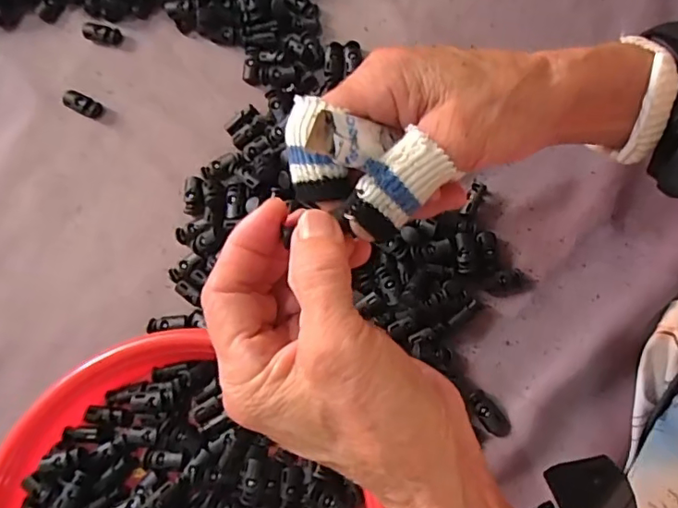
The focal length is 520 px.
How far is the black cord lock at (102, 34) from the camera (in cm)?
41.6
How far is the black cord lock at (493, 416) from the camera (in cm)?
34.4
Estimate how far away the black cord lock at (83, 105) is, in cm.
40.3
